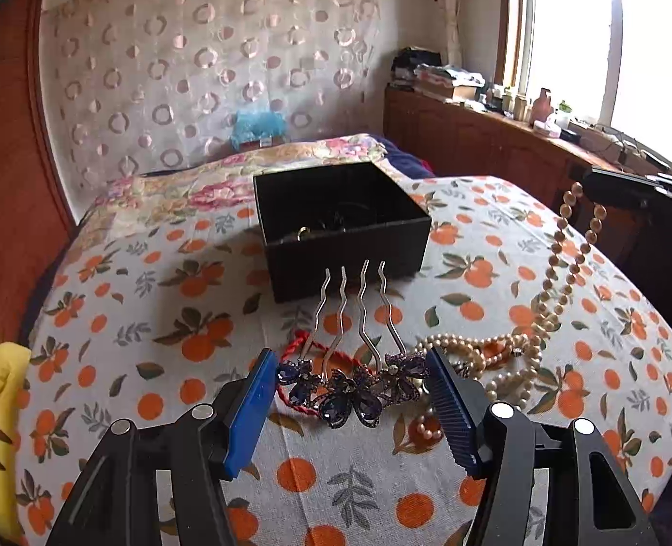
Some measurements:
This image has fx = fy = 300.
<question>Is point <456, 261> located more distant from the camera compared to point <563, 128>? Yes or no?</question>
<answer>no</answer>
<question>Would point <126, 356> be more than 0.086 m from the camera in this shot? Yes or no?</question>
<answer>yes</answer>
<question>Along the viewing direction, how far away is point <211, 420>?</question>
<answer>0.070 m</answer>
<question>how far away is point <255, 79> from the camera in this shot</question>
<answer>1.632 m</answer>
<question>Give the depth of point <260, 144> relative to the camera.</question>
<answer>1.718 m</answer>
